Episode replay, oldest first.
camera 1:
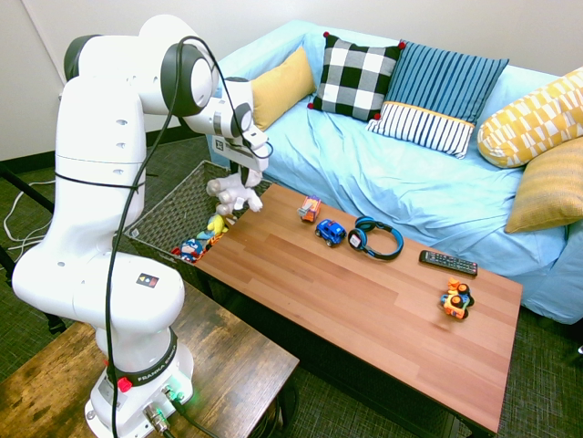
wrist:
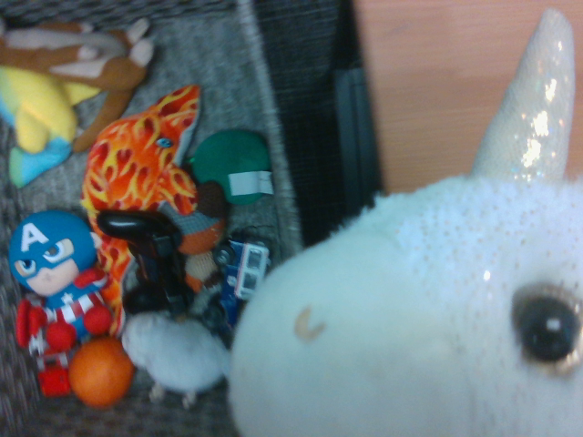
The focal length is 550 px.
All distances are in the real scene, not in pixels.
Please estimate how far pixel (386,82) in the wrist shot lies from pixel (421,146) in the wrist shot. 3.6 centimeters
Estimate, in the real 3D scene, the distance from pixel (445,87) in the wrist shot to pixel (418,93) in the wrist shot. 1.3 centimeters
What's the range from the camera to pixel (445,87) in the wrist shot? 27.1 centimeters
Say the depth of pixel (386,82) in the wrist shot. 27.3 centimeters
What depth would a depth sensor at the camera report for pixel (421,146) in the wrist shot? 27.2 centimeters
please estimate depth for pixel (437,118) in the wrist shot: 27.2 centimeters
